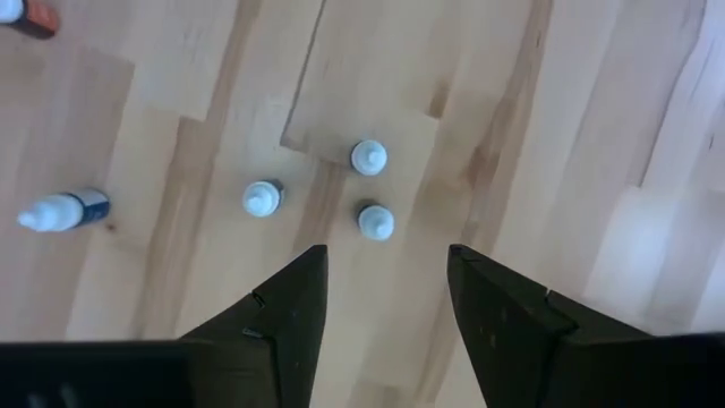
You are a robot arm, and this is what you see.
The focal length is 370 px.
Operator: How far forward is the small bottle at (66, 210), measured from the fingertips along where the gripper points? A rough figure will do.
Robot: 3 in
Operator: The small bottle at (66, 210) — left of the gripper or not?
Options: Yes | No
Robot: Yes
